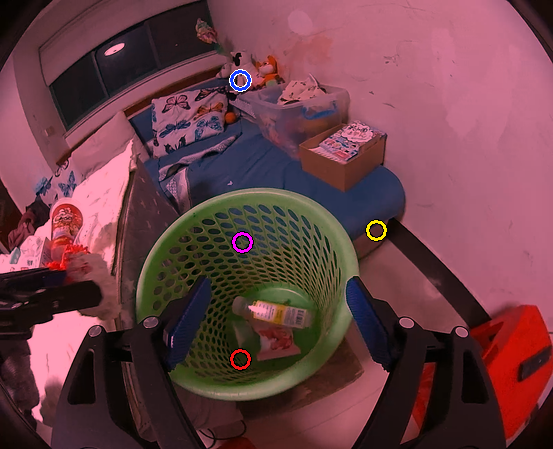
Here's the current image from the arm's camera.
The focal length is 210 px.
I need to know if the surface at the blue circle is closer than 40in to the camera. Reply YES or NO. NO.
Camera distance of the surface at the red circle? 13.3in.
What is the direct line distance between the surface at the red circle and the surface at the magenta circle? 8.8in.
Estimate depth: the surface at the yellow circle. 30.0in.
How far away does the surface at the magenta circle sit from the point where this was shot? 14.3in.
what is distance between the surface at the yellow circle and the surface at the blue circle 50.2in.
